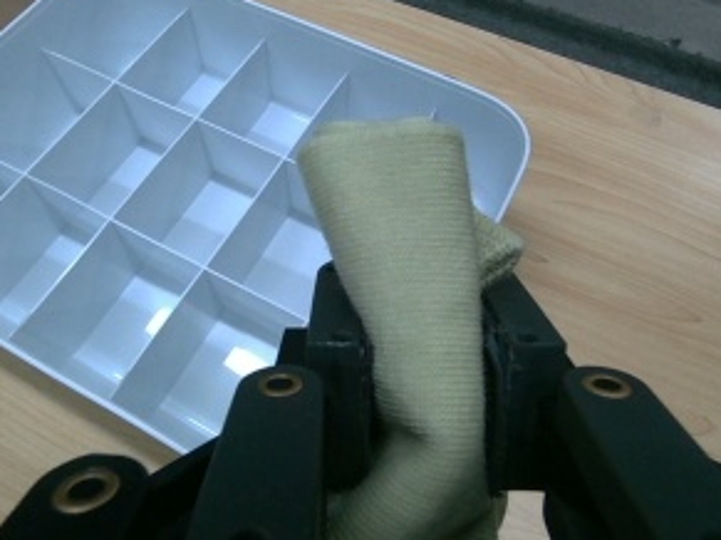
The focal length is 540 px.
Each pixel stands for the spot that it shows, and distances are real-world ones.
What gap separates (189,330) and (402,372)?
0.780 feet

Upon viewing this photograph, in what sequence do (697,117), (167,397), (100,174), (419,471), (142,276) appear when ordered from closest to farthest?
(419,471) → (167,397) → (142,276) → (100,174) → (697,117)

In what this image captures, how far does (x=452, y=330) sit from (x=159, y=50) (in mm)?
353

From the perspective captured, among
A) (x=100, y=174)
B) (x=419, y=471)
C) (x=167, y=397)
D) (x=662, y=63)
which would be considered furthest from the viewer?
(x=662, y=63)

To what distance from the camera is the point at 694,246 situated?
34.8cm

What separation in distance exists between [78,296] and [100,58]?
19.6 cm

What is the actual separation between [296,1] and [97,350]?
12.49 inches

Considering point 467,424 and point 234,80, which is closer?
point 467,424

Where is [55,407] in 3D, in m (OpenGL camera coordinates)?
(-0.171, -0.077, -0.302)

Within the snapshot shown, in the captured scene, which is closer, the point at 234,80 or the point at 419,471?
the point at 419,471

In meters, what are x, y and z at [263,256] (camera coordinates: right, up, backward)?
(-0.061, 0.009, -0.339)

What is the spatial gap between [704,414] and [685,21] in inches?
53.76

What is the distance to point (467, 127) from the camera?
1.059 ft

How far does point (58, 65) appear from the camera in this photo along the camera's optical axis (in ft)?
1.15

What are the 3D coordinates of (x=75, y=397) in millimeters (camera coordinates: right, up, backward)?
(-161, -72, -304)

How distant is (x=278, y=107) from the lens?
0.39m

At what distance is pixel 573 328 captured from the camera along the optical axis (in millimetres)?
324

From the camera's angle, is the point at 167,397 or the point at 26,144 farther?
the point at 26,144

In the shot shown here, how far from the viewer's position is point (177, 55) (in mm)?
373

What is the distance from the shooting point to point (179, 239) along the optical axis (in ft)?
1.13

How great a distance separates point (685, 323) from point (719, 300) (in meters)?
0.03

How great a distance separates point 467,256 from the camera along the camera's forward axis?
0.08m

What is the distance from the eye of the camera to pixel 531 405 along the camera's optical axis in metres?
0.07
